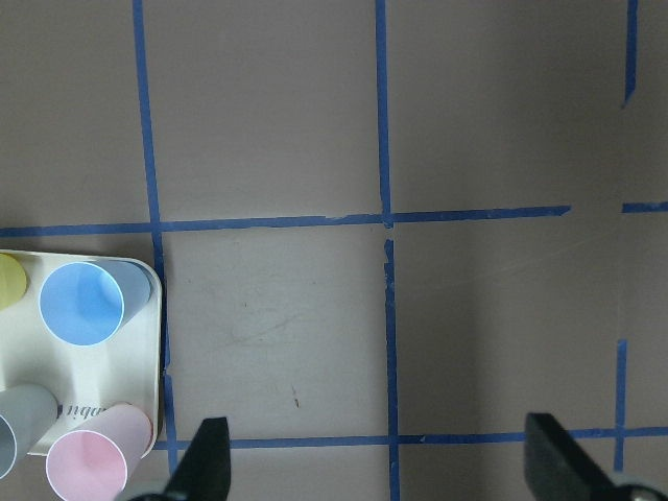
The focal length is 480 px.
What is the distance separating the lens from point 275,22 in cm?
47.4

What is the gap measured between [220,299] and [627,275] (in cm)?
42.1

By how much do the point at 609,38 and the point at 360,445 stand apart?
0.484 meters

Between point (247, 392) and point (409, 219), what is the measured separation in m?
0.252

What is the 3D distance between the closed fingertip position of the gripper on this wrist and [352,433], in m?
0.387

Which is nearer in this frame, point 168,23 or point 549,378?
point 168,23

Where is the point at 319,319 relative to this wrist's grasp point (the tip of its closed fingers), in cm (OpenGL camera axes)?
(-3.0, -1.3, -34.8)

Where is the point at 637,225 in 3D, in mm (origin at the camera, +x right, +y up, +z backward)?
(304, 27, -490)

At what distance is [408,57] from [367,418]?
0.373m

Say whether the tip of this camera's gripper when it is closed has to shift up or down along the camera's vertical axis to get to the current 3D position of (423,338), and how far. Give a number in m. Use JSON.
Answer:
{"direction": "down", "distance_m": 0.033}

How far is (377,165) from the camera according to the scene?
0.488 metres

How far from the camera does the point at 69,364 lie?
516 millimetres

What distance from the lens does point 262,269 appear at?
1.650 ft

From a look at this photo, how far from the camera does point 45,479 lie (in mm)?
533

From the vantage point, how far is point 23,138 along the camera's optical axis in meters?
0.492

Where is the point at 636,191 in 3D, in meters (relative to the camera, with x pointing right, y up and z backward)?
(0.301, 0.061, -0.486)

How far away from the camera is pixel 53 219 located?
50.1cm

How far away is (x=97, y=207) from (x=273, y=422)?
292mm

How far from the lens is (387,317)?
0.506 meters

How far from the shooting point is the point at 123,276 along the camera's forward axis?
0.448 metres

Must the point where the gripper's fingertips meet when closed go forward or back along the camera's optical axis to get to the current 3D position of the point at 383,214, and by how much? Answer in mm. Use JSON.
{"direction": "forward", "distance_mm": 334}

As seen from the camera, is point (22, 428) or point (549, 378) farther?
point (549, 378)

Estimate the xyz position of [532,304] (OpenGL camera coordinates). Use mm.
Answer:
(203, -54, -501)

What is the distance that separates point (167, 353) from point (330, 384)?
0.177m
